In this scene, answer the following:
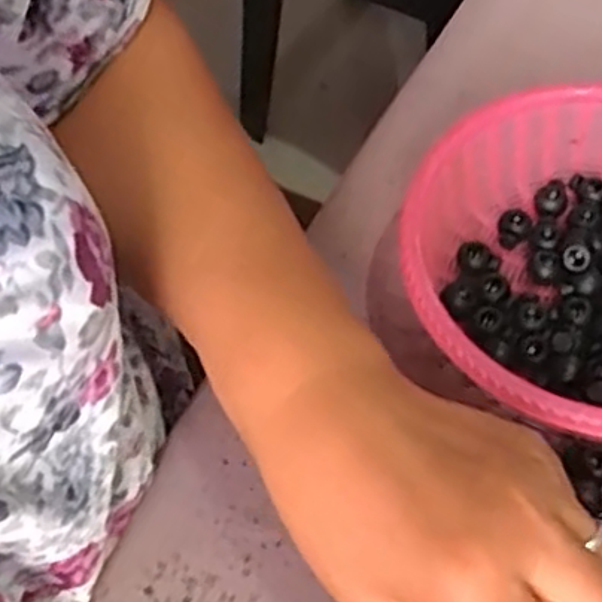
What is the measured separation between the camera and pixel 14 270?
23.6cm

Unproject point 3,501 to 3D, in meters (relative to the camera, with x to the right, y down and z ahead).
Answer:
(-0.075, 0.052, 0.244)

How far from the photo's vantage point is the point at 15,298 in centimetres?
23.4

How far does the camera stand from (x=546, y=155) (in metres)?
0.405

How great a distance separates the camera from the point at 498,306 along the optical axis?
365 mm

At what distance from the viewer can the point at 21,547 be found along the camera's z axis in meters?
0.261

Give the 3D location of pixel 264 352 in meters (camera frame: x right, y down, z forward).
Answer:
(-0.011, 0.017, 0.295)

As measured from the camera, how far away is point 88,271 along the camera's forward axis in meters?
0.253

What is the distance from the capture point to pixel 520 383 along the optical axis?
0.305 m

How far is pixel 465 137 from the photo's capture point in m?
0.380

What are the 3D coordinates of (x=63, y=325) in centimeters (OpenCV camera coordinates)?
(-6.0, 0.7, 24.5)

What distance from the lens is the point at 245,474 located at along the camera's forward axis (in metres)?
0.349
